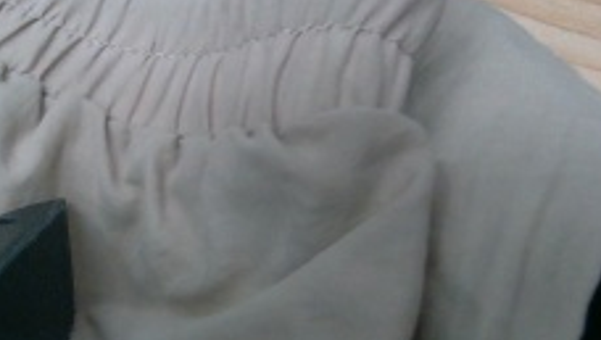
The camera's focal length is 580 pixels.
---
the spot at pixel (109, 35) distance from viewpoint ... 11.6 cm
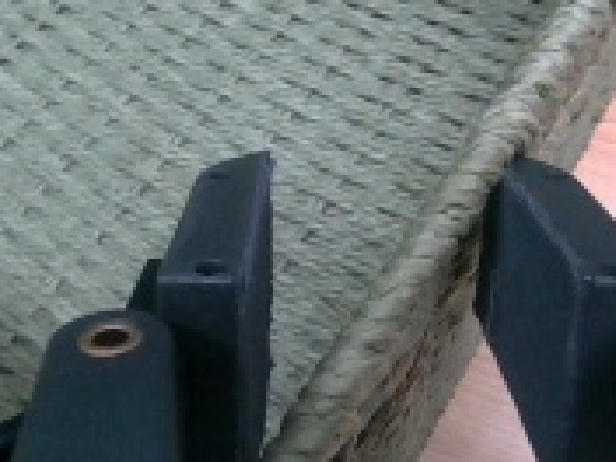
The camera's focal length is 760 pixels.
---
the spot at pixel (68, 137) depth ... 24.5 cm
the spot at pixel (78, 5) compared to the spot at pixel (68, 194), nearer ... The spot at pixel (68, 194)
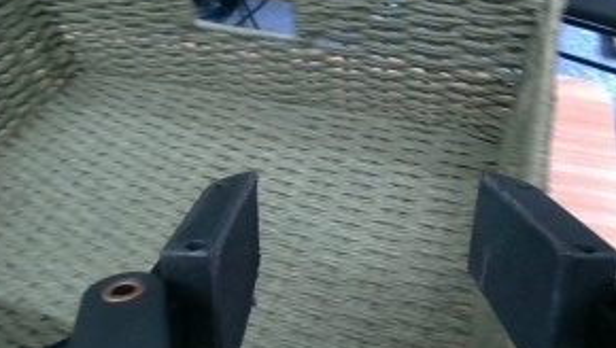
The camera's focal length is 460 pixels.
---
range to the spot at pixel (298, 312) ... 25.1 cm
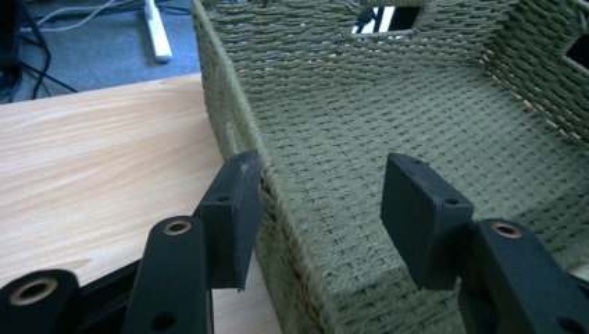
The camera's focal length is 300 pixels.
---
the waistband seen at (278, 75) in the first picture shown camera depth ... 9.2 cm
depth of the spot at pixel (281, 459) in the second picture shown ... 8.2 cm
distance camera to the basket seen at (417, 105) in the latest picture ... 35.5 cm
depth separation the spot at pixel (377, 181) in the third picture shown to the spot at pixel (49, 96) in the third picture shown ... 9.9 cm
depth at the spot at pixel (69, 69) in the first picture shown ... 11.3 cm
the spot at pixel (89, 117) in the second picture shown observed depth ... 24.9 cm
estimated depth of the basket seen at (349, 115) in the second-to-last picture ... 34.9 cm
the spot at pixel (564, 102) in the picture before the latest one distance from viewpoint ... 34.0 cm
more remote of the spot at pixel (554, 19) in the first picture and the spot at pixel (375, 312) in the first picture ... The spot at pixel (554, 19) in the first picture
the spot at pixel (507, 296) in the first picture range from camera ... 7.5 cm
